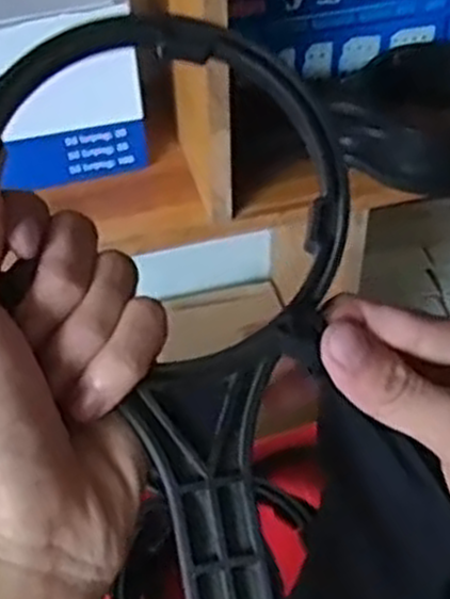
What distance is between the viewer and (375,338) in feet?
0.955

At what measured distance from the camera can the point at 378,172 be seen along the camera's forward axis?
0.691 metres

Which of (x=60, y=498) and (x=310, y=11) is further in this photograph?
(x=310, y=11)

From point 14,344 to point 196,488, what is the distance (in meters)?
0.074

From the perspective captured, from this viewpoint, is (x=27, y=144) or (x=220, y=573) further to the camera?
(x=27, y=144)

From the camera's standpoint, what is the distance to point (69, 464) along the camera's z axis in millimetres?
262

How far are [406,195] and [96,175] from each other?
9.94 inches

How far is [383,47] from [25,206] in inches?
20.48

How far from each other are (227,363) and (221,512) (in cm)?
4.7

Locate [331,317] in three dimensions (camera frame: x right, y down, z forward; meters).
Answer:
(0.036, 0.006, 0.288)

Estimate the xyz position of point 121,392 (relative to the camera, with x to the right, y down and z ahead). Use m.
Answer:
(-0.032, 0.029, 0.270)

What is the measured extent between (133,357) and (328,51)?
51.4 centimetres

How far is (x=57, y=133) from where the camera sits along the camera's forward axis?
26.50 inches

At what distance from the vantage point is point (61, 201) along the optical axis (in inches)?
27.36

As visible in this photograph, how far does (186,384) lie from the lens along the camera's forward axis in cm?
28.3

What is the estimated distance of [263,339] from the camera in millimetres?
284

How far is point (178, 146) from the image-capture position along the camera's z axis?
726mm

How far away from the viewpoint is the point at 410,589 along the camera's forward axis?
13.17 inches

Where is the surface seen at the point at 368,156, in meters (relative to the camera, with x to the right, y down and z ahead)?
(0.117, -0.117, 0.690)

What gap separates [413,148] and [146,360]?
0.433m
